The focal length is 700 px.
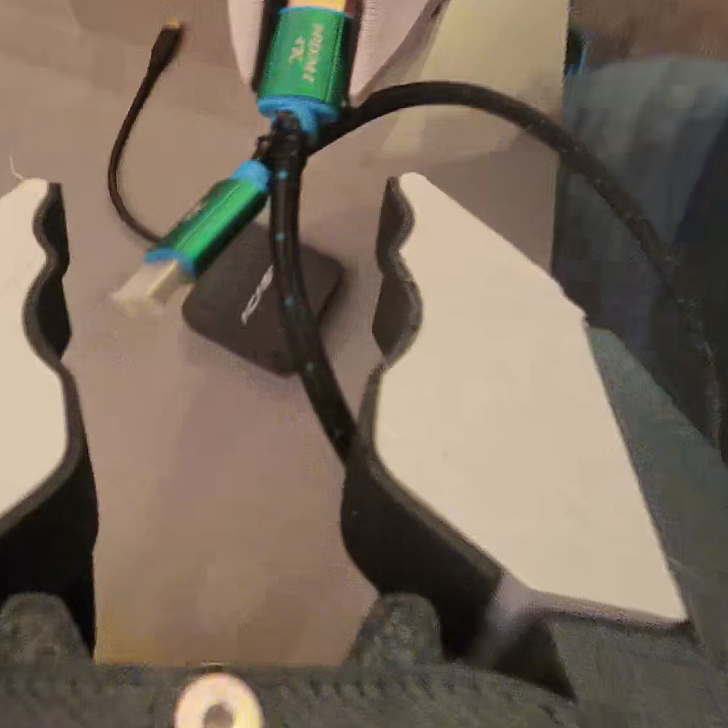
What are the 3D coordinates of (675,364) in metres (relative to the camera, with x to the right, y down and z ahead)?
(0.132, -0.005, 0.346)

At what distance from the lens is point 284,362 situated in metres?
0.319

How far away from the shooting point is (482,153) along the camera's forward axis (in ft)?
1.198

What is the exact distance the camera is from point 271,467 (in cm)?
32.0

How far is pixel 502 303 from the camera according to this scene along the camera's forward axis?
99 mm

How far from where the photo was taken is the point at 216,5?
38.0 cm

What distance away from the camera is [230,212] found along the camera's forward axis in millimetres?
143

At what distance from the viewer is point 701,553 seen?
0.246ft

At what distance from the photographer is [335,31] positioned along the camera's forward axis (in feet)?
0.505

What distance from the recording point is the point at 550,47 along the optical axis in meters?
0.384
